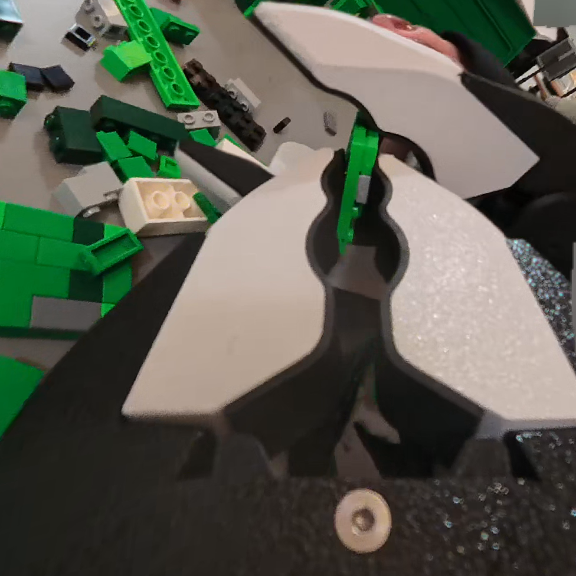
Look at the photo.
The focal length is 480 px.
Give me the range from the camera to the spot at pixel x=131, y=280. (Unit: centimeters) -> 15.2 centimetres
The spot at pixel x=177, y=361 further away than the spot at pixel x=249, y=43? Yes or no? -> no
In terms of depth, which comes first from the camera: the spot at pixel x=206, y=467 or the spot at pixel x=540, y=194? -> the spot at pixel x=206, y=467
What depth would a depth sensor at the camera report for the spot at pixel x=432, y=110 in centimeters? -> 12.0 centimetres
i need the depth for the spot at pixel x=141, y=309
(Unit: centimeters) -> 8.5 centimetres
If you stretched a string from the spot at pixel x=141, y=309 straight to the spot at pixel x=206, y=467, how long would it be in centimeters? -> 2.9 centimetres
